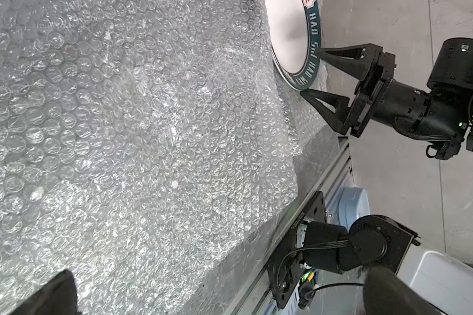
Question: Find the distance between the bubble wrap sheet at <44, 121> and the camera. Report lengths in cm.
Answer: 18.2 centimetres.

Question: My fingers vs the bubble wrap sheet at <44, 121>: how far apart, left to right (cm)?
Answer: 11.0 centimetres left.

